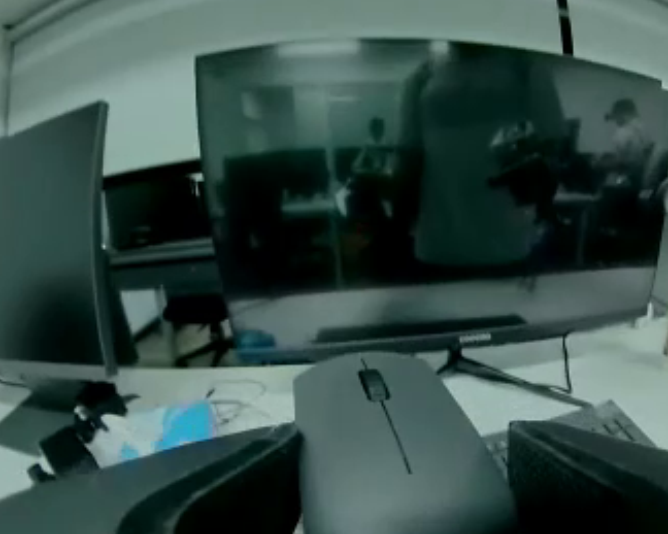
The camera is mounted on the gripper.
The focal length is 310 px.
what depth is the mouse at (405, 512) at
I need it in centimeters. Looks like 6.3 centimeters.
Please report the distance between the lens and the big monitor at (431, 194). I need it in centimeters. 32.1 centimeters from the camera.
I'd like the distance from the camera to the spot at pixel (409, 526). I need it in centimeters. Depth: 6.0 centimeters.
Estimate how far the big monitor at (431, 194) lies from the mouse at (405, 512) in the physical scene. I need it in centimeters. 30.7 centimeters or so.
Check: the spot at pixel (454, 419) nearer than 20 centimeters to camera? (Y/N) Y
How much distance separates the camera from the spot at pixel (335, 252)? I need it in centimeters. Approximately 34.8 centimeters.
